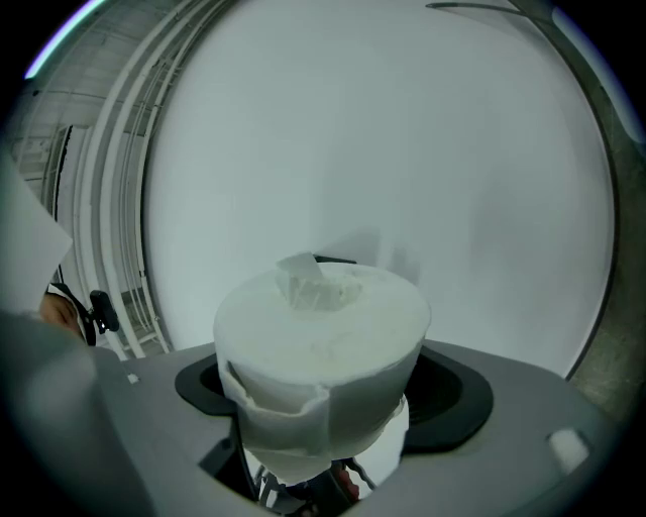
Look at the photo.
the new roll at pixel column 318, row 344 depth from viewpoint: 53 mm
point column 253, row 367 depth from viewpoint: 46 mm
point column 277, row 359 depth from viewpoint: 47 mm
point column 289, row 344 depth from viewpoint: 53 mm
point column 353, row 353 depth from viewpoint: 50 mm
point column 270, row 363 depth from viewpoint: 46 mm
